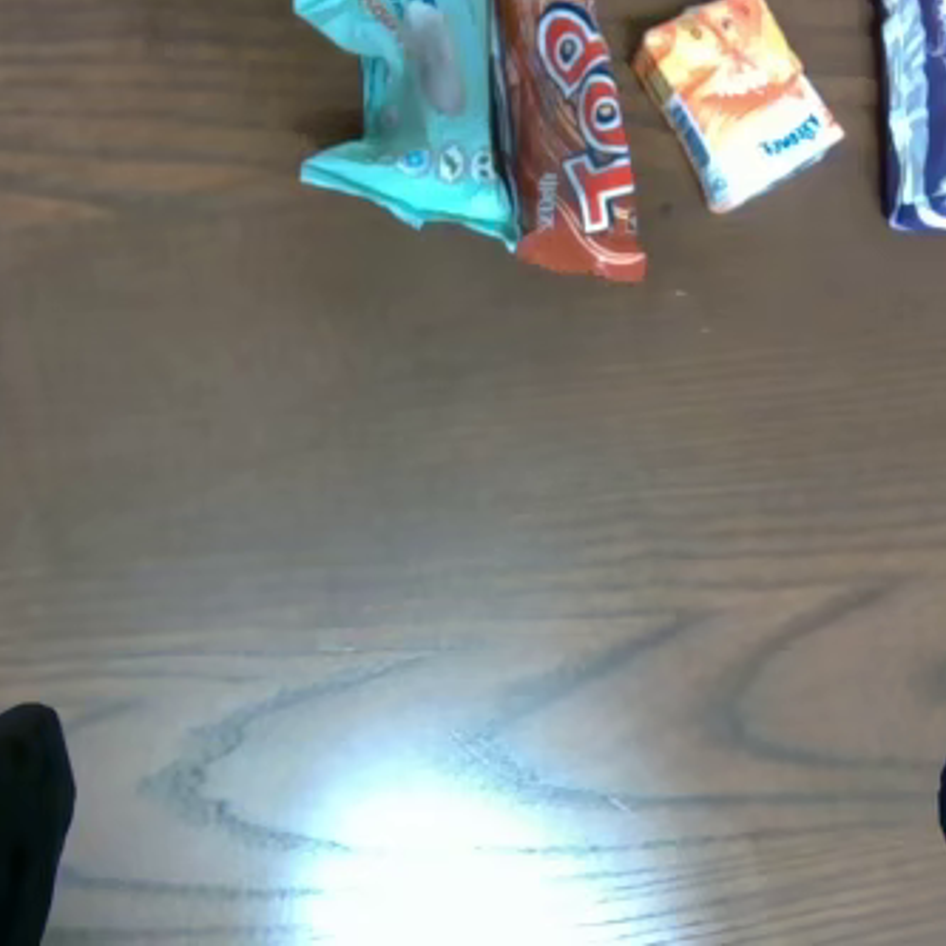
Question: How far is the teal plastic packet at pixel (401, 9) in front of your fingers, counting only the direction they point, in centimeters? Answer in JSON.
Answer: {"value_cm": 28.7}

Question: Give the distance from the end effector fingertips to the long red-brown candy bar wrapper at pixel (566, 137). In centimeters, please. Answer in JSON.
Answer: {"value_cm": 27.8}

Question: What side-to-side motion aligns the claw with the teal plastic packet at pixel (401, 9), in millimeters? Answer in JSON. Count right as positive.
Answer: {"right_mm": -35}

